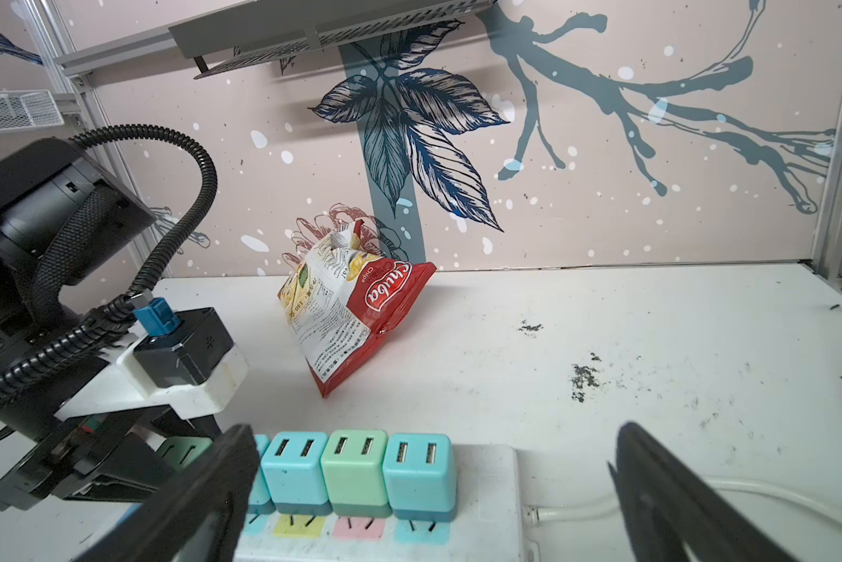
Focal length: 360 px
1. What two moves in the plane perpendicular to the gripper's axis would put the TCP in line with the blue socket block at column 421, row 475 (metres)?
It's 0.006 metres to the left and 0.122 metres down in the gripper's frame.
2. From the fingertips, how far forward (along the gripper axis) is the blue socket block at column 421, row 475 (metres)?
The blue socket block at column 421, row 475: 0.066 metres.
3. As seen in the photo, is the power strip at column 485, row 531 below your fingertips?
Yes.
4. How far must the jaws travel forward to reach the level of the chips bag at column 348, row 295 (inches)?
The chips bag at column 348, row 295: 12.2 inches.
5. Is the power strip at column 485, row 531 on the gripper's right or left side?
Hmm, right.
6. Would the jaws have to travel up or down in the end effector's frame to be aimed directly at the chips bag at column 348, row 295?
In the gripper's own frame, pointing straight at the chips bag at column 348, row 295 requires the gripper to move down.
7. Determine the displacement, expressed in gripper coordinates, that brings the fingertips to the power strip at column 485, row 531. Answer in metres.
The hand-frame displacement from the fingertips to the power strip at column 485, row 531 is 0.032 metres to the right, 0.161 metres down and 0.057 metres forward.
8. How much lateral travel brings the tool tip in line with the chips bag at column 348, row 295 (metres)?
0.103 metres to the left or so.
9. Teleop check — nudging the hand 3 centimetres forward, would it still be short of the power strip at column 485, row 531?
Yes
